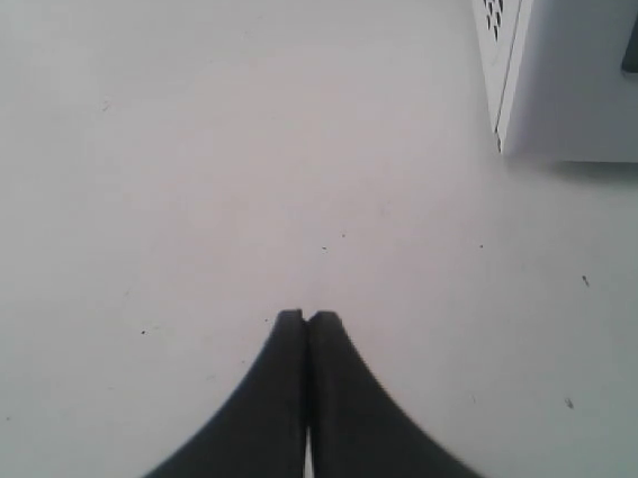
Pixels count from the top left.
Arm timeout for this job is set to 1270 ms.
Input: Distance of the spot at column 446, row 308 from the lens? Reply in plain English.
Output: The distance from the camera to the spot at column 446, row 308 is 30.5 centimeters.
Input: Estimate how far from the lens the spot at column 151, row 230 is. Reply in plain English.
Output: The z-distance from the camera to the spot at column 151, row 230 is 36.2 centimeters.
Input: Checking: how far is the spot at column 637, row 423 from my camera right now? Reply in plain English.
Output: The distance between the lens and the spot at column 637, row 423 is 25.6 centimeters.
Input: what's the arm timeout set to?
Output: The arm timeout is 1270 ms.
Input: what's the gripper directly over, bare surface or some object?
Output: The gripper is over the bare, speckled pale surface.
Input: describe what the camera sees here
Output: A pale, mostly bare surface with small dark specks, dark gripper fingers at the bottom edge, and part of a grey boxy object with a perforated side at the top right.
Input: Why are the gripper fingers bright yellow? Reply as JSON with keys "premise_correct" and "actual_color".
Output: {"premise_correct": false, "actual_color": "black"}
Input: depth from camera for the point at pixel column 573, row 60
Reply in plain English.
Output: The depth of the point at pixel column 573, row 60 is 30.9 centimeters.
